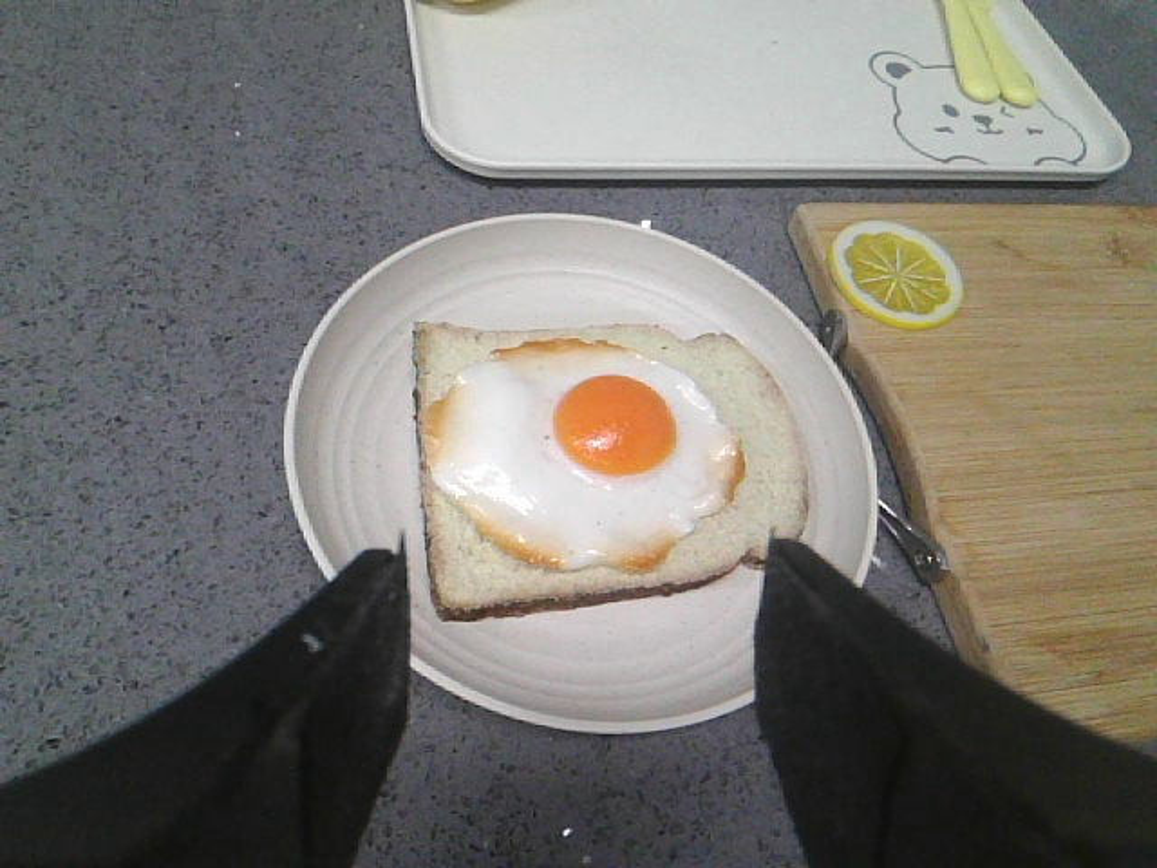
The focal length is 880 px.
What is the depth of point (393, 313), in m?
0.328
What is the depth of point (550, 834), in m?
0.249
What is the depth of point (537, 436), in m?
0.293
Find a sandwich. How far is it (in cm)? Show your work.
Location: (606, 463)
Edges: (419, 473), (801, 445)
Apparent size = sqrt((801 - 419)^2 + (473 - 445)^2) = 383 px
Real size: about 13.5 cm
Distance = focal length * real size / apparent size = 880 * 13.5 / 383 = 31.0 cm
